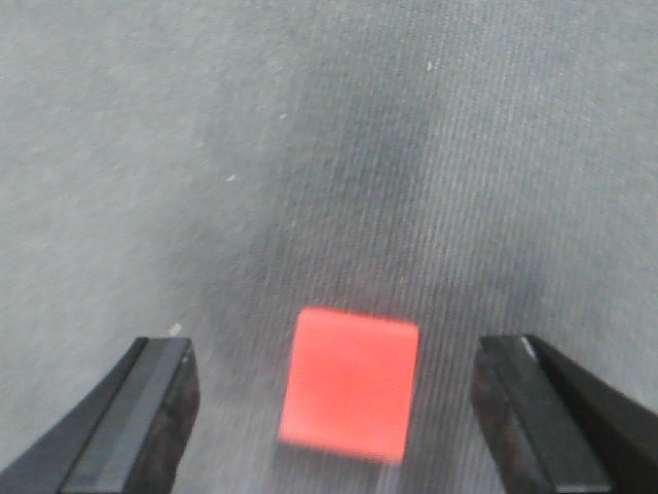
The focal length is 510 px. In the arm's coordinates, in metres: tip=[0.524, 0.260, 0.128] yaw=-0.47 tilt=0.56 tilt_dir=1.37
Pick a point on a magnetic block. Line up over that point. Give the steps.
Magnetic block: at (353, 362)
Going straight down, the gripper lands at: (340, 350)
Offset right in the image ≈ 0.004 m
Offset up in the image ≈ -0.004 m
Image right, in the arm's axes = (cos(yaw), sin(yaw)) = (cos(-0.47), sin(-0.47)) = (0.892, -0.453)
Image up, in the arm's axes = (-sin(yaw), cos(yaw)) = (0.453, 0.892)
Move = offset right × image right + offset up × image up = 0.004 × (0.892, -0.453) + (-0.004) × (0.453, 0.892) = (0.002, -0.005) m
New position = tip + move = (0.524, 0.260) + (0.002, -0.005) = (0.526, 0.255) m
Distance to move = √(0.002² + (-0.005)²) = 0.005 m
Lined up before moving (within 0.02 m)? 0.005 < 0.02, so yes
